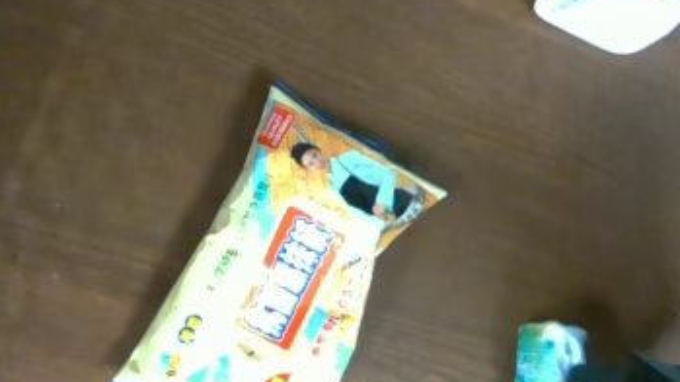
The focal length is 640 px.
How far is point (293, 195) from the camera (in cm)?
40.3
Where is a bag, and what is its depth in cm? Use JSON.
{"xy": [238, 361], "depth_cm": 39.5}
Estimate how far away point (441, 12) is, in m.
0.474
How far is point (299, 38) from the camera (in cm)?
45.4
